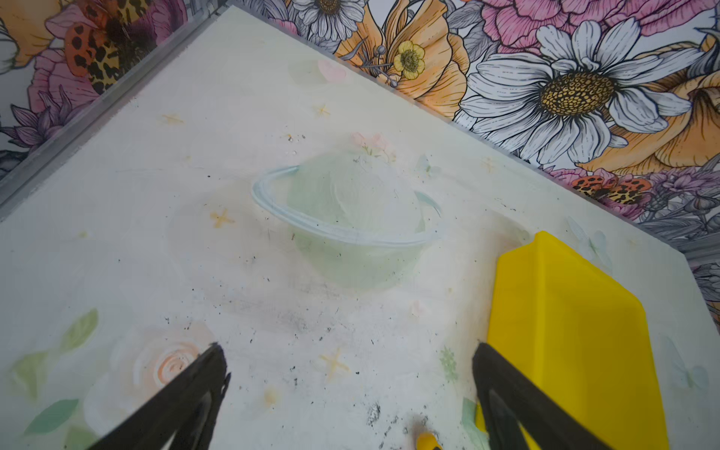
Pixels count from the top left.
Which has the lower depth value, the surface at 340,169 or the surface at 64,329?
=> The surface at 64,329
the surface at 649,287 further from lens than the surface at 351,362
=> Yes
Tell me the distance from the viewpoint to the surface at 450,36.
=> 41.8 cm
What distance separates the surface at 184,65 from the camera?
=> 34.1 cm
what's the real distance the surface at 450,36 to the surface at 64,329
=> 57.7 cm
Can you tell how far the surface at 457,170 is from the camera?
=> 44.6 cm
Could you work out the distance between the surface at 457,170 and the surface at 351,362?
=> 34.2 cm
